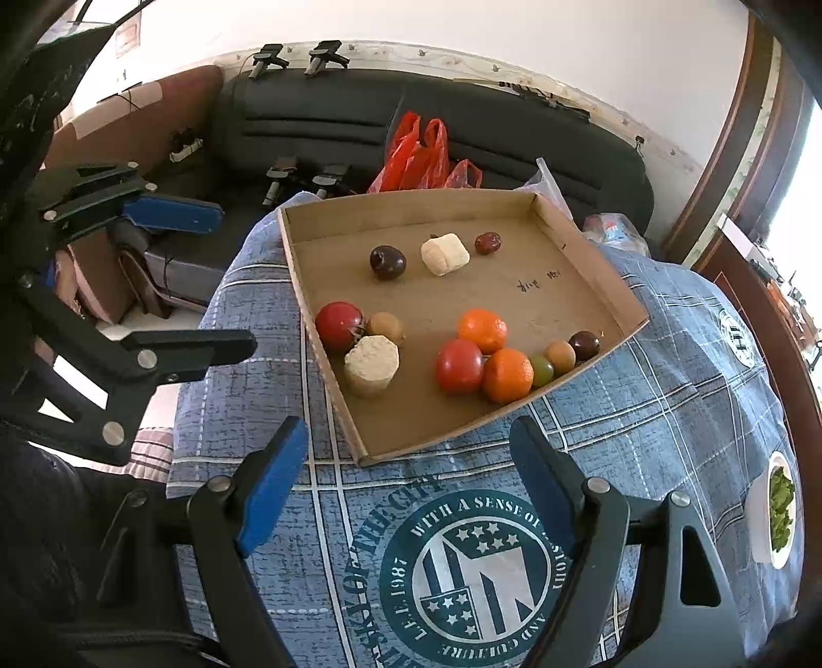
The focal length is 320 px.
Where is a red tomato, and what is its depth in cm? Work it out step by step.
Position in the image: (461, 358)
Edges: (459, 338), (459, 393)
Size in pixels = 393 − 338 = 55 px
True size ≈ 3.4 cm
Distance from the camera = focal length × true size / size in pixels = 320 × 3.4 / 55 = 19.8 cm
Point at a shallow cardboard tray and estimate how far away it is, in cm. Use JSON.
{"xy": [549, 281], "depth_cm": 28.9}
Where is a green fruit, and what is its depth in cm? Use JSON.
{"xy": [543, 369], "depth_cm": 20.8}
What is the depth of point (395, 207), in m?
0.27
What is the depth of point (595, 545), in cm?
5.0
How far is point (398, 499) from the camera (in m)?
0.16
